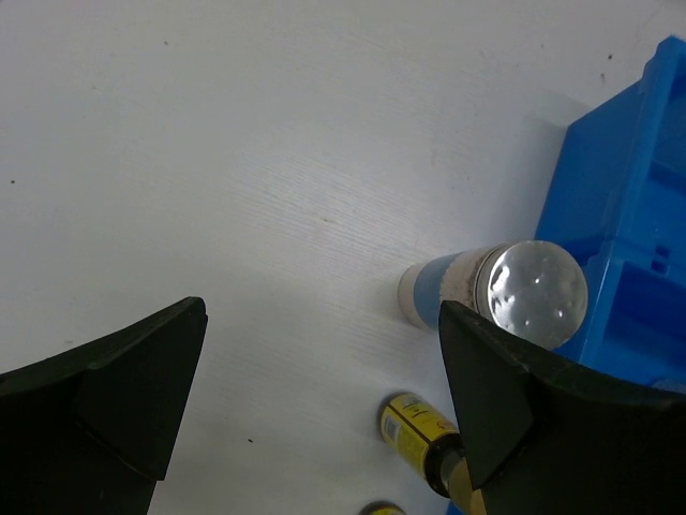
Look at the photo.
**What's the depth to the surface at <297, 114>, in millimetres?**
359

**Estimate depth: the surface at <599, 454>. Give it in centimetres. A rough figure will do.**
6

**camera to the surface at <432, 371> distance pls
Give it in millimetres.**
354

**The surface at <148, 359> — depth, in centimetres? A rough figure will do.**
11

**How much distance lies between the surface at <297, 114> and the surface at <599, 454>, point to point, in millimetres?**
344

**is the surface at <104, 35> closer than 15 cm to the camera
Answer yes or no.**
No

